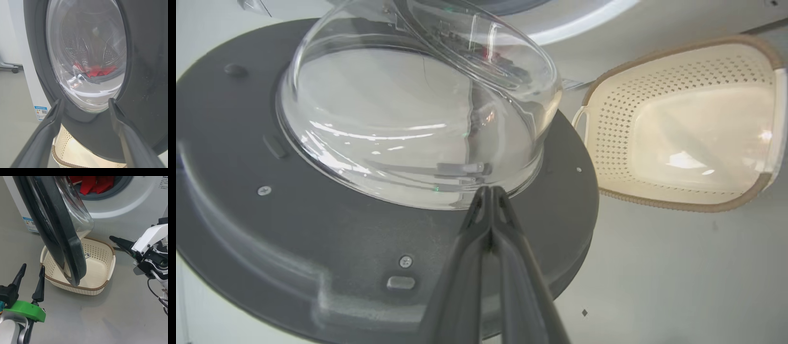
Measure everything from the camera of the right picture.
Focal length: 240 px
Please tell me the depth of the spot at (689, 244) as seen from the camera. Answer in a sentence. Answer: From where the picture was taken, the spot at (689, 244) is about 377 millimetres away.
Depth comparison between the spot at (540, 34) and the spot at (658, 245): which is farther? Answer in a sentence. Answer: Looking at the spot at (540, 34) and the spot at (658, 245), the one further back is the spot at (658, 245).
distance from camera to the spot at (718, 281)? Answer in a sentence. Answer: The distance from the camera to the spot at (718, 281) is 333 millimetres.
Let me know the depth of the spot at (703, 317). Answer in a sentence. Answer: The distance from the camera to the spot at (703, 317) is 341 millimetres.
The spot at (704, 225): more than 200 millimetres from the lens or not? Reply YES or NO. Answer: YES
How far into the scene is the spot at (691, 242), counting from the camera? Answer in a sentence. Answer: The spot at (691, 242) is at a depth of 374 millimetres.
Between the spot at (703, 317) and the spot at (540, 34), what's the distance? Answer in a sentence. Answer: The straight-line distance between the spot at (703, 317) and the spot at (540, 34) is 489 millimetres.
